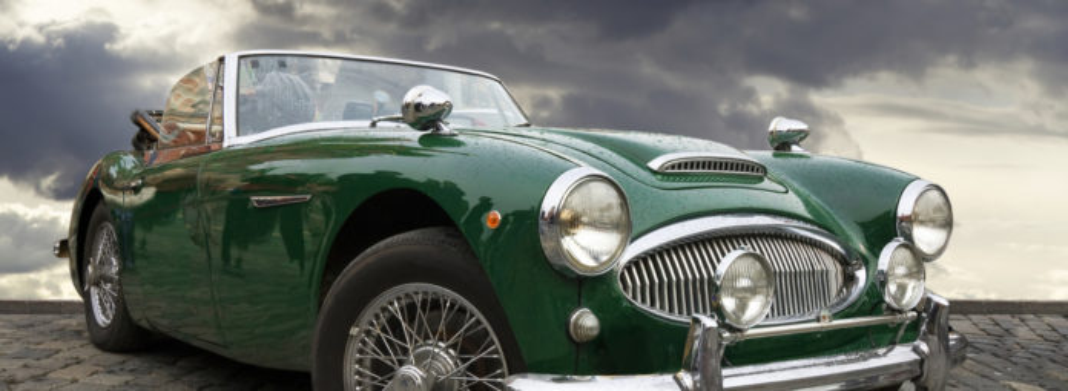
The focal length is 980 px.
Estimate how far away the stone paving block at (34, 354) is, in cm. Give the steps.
Edge pixels: (3, 356), (59, 350)
Real size ≈ 31.0 cm
Size in pixels = √((59 − 3)² + (356 − 350)²) = 56 px
Distance = focal length × real size ÷ size in pixels = 980 × 31.0 ÷ 56 = 542.5 cm
